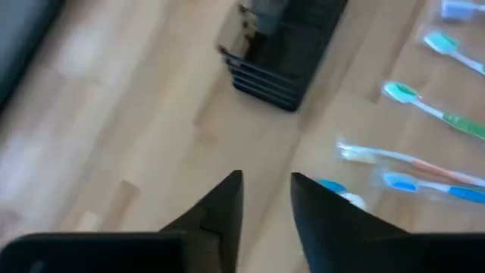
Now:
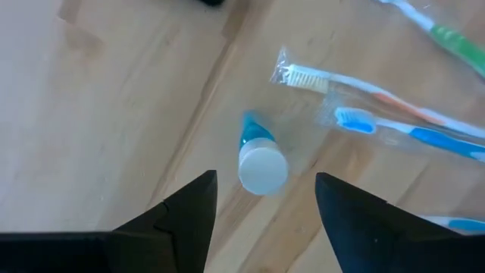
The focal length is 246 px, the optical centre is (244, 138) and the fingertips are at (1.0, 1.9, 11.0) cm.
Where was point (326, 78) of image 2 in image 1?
[374, 153]
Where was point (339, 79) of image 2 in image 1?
[383, 153]
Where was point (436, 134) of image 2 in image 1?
[470, 191]
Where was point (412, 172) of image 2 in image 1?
[461, 225]
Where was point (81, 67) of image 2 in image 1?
[203, 153]
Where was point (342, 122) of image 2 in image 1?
[391, 183]
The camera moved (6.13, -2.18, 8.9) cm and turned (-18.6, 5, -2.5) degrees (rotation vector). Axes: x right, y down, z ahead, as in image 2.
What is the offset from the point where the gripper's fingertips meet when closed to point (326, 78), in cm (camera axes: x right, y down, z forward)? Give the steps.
Same point in image 1: (374, 153)
Lens distortion: small
Corrected for the turn = (374, 153) rotated by (18.6, -5, 2.5) degrees = (352, 78)
Parallax in x = 352 − 326 = 26 px
Pixels from centre = 352 − 244 = 108 px
Depth = (focal length × move right − pixels from centre × move ahead) / parallax = (246 × 6.13 − 108 × 8.9) / 26 = (1507.98 − 961.2) / 26 = 546.78 / 26 = 21.0 cm
Right of the camera = (x − centre x) × depth / focal length = (326 − 244) × 21.0 / 246 = 7.0 cm
Down from the camera = (y − centre y) × depth / focal length = (78 − 138) × 21.0 / 246 = -5.1 cm
From the fingertips = (right, down, depth) − fingertips = (7.0, -5.1, 21.0) − (1.0, 1.9, 11.0) = (6.0, -7.0, 10.0) cm
Between the fingers? no
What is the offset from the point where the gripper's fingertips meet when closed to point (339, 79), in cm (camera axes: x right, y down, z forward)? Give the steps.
Same point in image 1: (383, 153)
Lens distortion: small
Corrected for the turn = (383, 153) rotated by (18.6, -5, 2.5) degrees = (360, 78)
Parallax in x = 360 − 339 = 21 px
Pixels from centre = 360 − 244 = 116 px
Depth = (focal length × move right − pixels from centre × move ahead) / parallax = (246 × 6.13 − 116 × 8.9) / 21 = (1507.98 − 1032.4) / 21 = 475.58 / 21 = 22.6 cm
Right of the camera = (x − centre x) × depth / focal length = (339 − 244) × 22.6 / 246 = 8.7 cm
Down from the camera = (y − centre y) × depth / focal length = (79 − 138) × 22.6 / 246 = -5.4 cm
From the fingertips = (right, down, depth) − fingertips = (8.7, -5.4, 22.6) − (1.0, 1.9, 11.0) = (7.7, -7.3, 11.6) cm
Between the fingers? no
